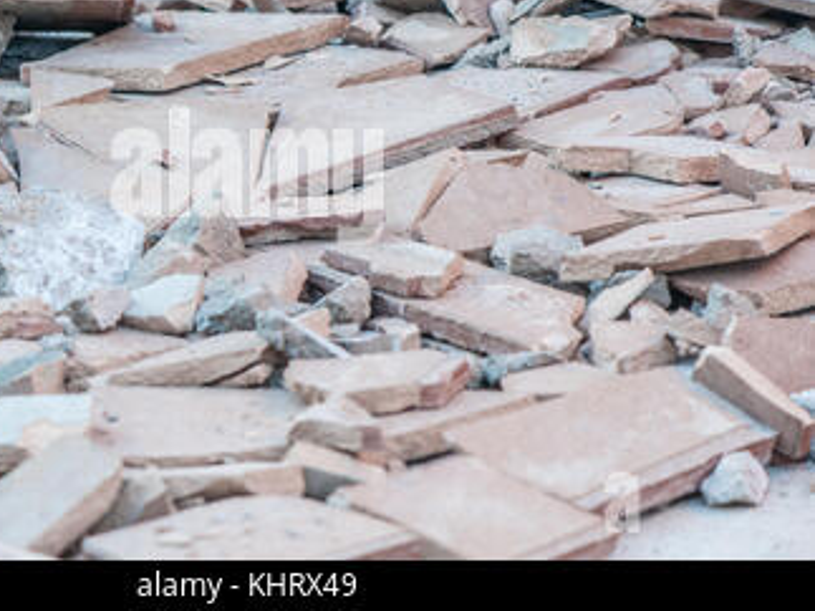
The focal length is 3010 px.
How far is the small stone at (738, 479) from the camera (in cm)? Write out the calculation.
Edges: (699, 487), (769, 486)
Real span ≈ 11.8 cm
Apparent span = sqrt((769 - 699)^2 + (487 - 486)^2) = 70 px
Depth = focal length * real span / apparent span = 3010 * 11.8 / 70 = 507.4 cm
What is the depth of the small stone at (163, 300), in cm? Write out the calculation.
Edges: (127, 304), (200, 304)
Real span ≈ 14.7 cm
Apparent span = 200 - 127 = 73 px
Depth = focal length * real span / apparent span = 3010 * 14.7 / 73 = 606.1 cm
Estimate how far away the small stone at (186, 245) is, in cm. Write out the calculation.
Edges: (130, 272), (245, 251)
Real span ≈ 25.7 cm
Apparent span = sqrt((245 - 130)^2 + (272 - 251)^2) = 117 px
Depth = focal length * real span / apparent span = 3010 * 25.7 / 117 = 661.2 cm
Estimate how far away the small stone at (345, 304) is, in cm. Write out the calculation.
Edges: (318, 300), (371, 300)
Real span ≈ 10.8 cm
Apparent span = 371 - 318 = 53 px
Depth = focal length * real span / apparent span = 3010 * 10.8 / 53 = 613.4 cm
